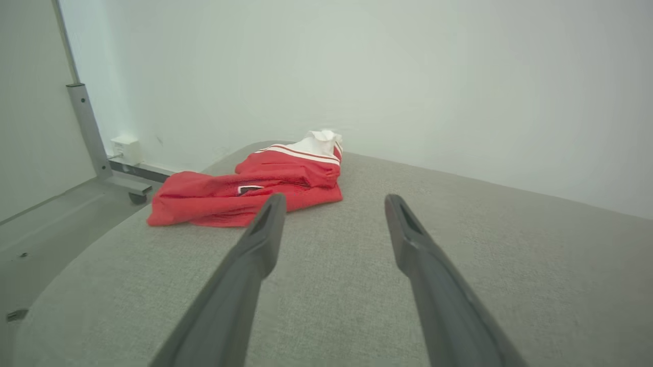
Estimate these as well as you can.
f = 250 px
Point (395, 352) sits 0.20 m from the camera.
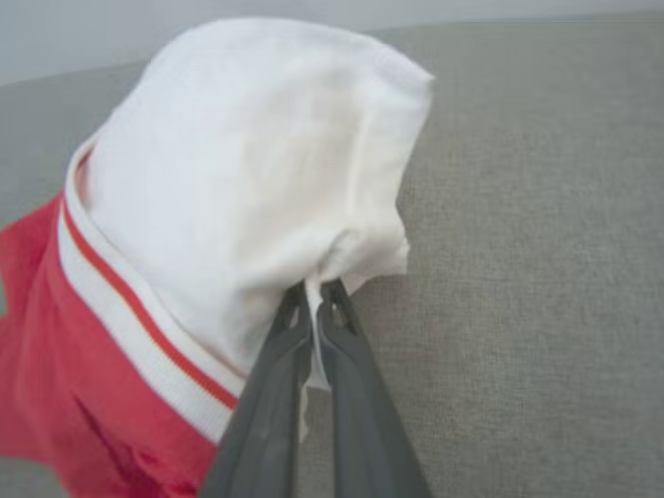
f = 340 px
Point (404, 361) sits 0.14 m from the camera.
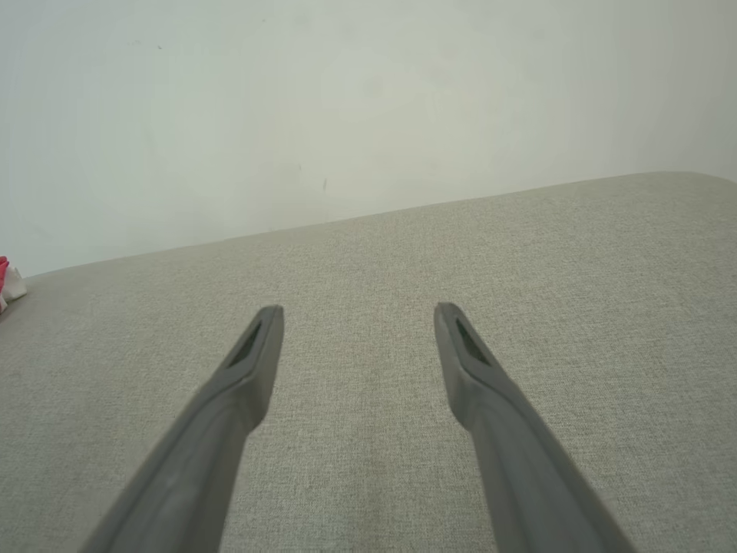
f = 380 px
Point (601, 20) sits 0.51 m from the camera.
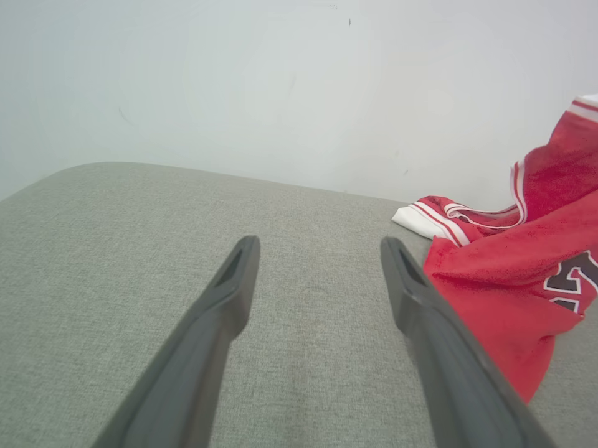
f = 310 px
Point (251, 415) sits 0.17 m from the camera.
